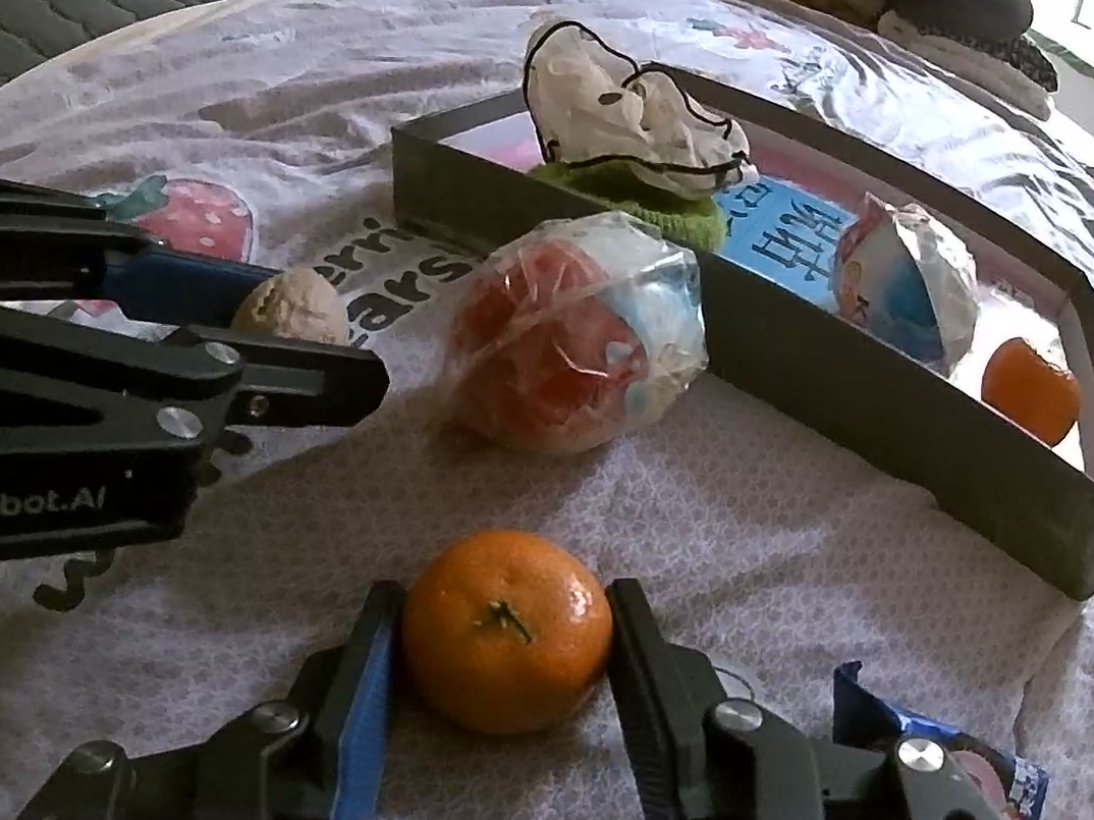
1. Pick the orange at pixel (506, 622) as your reference: is the box at pixel (897, 425) to the left or to the right in the frame?
Right
2. In comparison to the orange at pixel (506, 622), how is the box at pixel (897, 425) placed relative to the camera: farther or closer?
Farther
3. Quick check: is the orange at pixel (506, 622) too wide for fingers that open to 2 inches? Answer yes or no.
No
4. Which direction in the image, down or up, should the box at pixel (897, 425) be moved toward the orange at pixel (506, 622)?
Down
